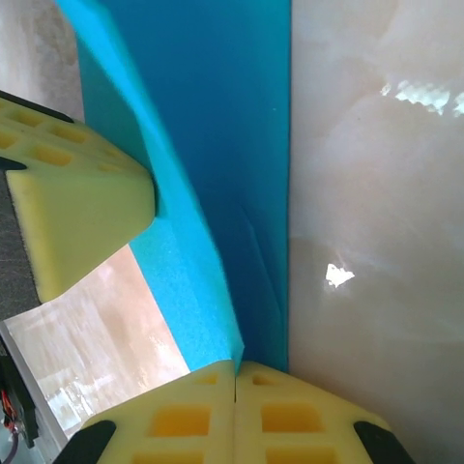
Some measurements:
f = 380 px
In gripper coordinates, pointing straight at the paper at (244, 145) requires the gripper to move up.
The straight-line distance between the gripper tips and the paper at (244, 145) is 6cm.
